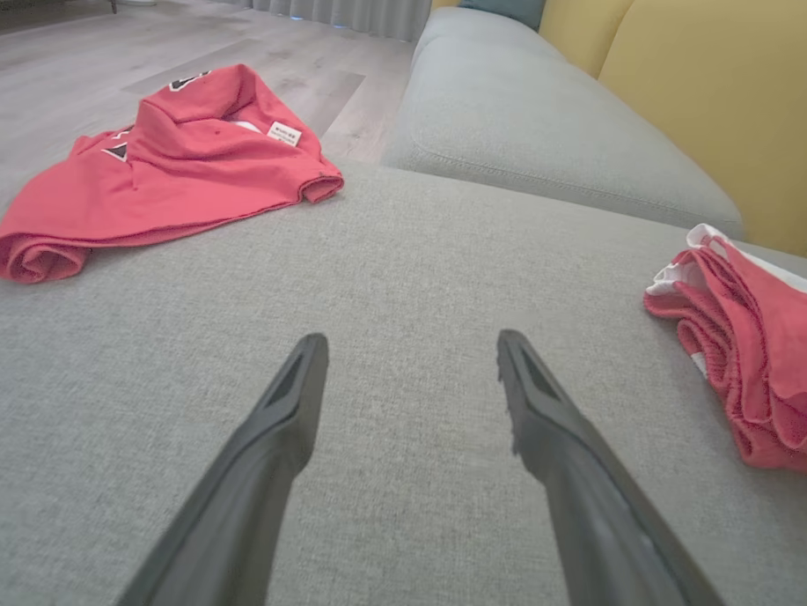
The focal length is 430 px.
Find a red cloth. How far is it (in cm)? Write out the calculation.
Pixel: (153, 181)
Edges: (6, 213), (303, 124)
Apparent size = √((303 - 6)² + (213 - 124)²) = 310 px
True size ≈ 22.4 cm
Distance from the camera = focal length × true size / apparent size = 430 × 22.4 / 310 = 31.1 cm
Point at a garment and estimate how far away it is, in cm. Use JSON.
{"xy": [799, 362], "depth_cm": 19.8}
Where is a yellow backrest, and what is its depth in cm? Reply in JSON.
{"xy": [799, 76], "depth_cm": 64.3}
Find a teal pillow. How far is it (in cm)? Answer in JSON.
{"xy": [517, 1], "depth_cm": 229.2}
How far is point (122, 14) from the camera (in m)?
2.352
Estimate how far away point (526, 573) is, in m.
0.162
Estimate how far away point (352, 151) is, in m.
1.429
